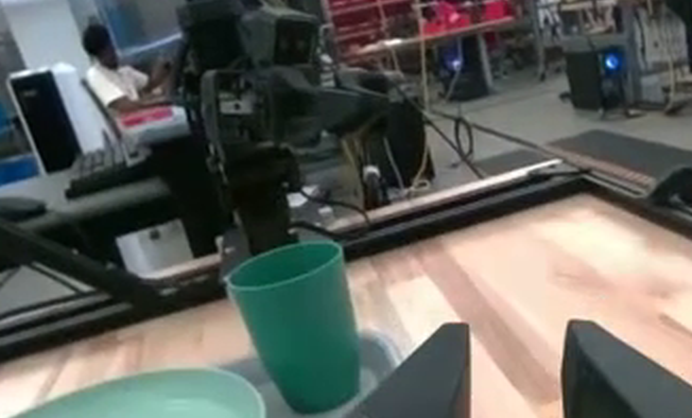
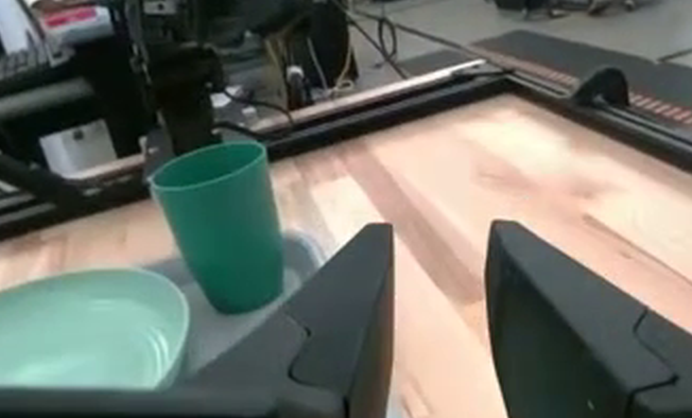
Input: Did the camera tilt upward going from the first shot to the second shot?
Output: no
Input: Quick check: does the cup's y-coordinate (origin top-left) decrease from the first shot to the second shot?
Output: yes
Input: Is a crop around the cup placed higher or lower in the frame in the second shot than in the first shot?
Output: higher
